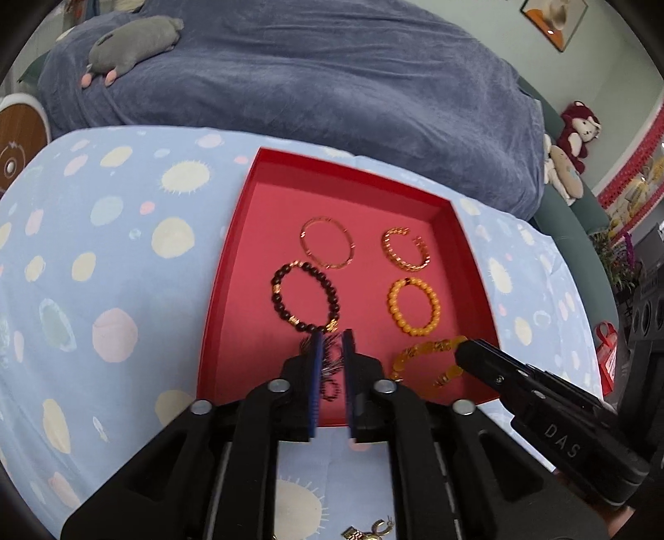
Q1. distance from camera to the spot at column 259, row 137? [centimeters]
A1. 32.5 cm.

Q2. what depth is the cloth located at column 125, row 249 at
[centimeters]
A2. 18.0 cm.

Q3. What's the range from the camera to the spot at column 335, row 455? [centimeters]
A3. 15.2 cm.

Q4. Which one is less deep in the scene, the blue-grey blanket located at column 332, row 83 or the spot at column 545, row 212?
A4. The blue-grey blanket located at column 332, row 83.

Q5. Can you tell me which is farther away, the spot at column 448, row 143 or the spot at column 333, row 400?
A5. The spot at column 448, row 143.

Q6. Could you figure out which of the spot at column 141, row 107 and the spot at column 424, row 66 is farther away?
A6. The spot at column 424, row 66.

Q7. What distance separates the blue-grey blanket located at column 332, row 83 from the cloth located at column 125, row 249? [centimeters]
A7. 76.5 cm.

